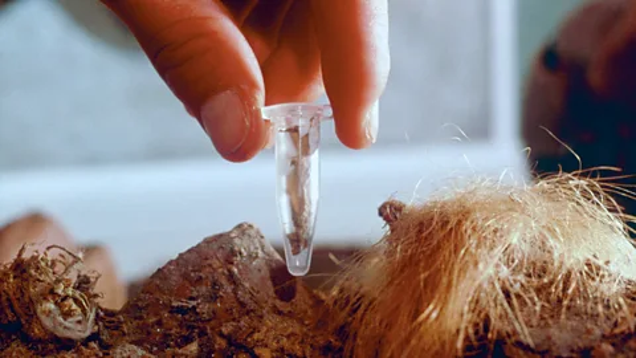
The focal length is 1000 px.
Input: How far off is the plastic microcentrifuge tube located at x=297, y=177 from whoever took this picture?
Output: 9.0 inches
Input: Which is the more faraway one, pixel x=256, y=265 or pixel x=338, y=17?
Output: Pixel x=338, y=17
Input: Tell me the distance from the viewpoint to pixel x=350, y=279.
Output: 8.7 inches
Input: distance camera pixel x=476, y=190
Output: 8.4 inches
